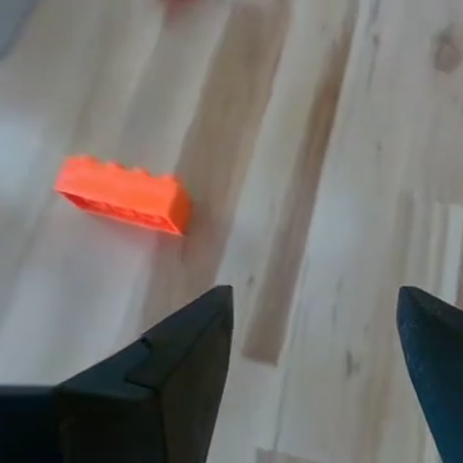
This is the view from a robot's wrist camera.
* **the orange block sideways correction:** 0.095 m left
* **gripper advance to level with the orange block:** 0.112 m
* **EE-frame vertical error the orange block:** 0.002 m up
